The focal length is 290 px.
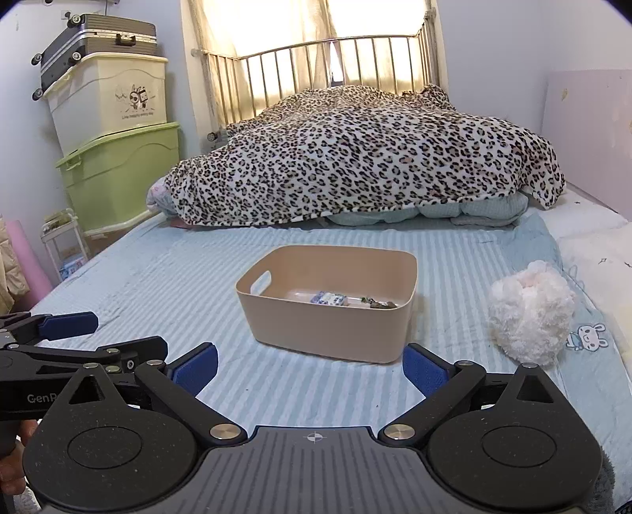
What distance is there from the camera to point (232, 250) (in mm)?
883

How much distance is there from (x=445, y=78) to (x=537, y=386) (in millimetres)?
1613

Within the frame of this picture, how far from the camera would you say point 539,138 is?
64.0 centimetres

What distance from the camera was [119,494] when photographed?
32 mm

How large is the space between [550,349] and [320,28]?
225.3 centimetres

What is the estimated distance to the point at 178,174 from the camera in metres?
1.048

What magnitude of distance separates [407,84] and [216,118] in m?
1.320

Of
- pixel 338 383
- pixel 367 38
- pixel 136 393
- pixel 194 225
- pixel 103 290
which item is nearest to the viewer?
pixel 136 393

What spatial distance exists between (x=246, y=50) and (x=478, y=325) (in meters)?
2.342

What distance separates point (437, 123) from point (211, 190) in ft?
2.651

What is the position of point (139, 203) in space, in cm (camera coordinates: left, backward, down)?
(88.1, -125.5, -36.8)

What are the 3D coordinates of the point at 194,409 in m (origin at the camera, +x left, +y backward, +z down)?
(0.030, -0.064, 0.033)

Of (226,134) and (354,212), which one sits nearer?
(354,212)

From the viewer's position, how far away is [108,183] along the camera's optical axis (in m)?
1.051

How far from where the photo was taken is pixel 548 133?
1004 mm

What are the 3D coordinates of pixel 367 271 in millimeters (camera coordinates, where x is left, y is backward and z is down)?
(-103, -579, -12)

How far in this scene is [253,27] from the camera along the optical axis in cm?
159.3

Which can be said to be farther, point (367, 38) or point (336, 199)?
point (367, 38)

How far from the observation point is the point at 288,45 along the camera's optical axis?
1650mm

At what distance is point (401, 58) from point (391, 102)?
613mm

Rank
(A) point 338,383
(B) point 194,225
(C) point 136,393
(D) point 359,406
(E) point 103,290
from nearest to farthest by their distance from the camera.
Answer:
(C) point 136,393 → (D) point 359,406 → (A) point 338,383 → (E) point 103,290 → (B) point 194,225

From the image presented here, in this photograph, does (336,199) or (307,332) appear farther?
(336,199)

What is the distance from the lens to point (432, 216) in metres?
0.915
